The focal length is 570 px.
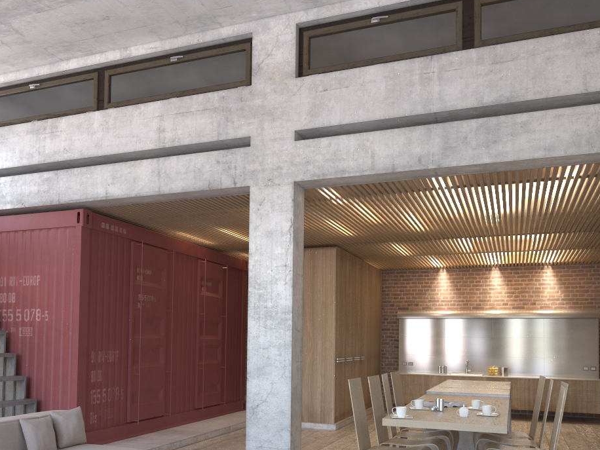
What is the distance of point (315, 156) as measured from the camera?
6.33 meters

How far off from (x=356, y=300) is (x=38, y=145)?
635 centimetres

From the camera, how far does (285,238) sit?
20.6 feet

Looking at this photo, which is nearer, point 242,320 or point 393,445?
point 393,445

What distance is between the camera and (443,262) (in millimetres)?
12326

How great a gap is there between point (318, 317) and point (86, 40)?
18.0 ft

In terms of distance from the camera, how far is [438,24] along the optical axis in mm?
6249

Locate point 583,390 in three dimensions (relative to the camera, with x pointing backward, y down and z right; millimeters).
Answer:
(-10899, 3205, 5525)

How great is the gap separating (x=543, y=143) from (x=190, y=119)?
384cm

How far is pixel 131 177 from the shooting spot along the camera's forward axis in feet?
23.5

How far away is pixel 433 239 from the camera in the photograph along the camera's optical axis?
968cm

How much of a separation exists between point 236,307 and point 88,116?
508 cm

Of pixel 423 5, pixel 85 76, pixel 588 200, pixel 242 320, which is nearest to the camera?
pixel 423 5

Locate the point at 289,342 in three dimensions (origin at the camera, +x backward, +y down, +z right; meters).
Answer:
(-6.03, 1.25, -0.11)

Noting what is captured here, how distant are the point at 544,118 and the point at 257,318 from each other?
3427 millimetres

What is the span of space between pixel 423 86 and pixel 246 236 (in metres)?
4.38

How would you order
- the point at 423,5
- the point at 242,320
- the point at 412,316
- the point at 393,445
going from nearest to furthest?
the point at 393,445
the point at 423,5
the point at 242,320
the point at 412,316

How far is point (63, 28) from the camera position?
7.10 meters

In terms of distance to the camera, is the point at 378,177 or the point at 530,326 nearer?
the point at 378,177

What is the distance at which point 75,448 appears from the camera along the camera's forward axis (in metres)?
5.15

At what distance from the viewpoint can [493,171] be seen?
5.94 metres

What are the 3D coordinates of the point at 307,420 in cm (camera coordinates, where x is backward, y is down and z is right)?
(-973, 343, 14)

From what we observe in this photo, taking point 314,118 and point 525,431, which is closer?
point 314,118
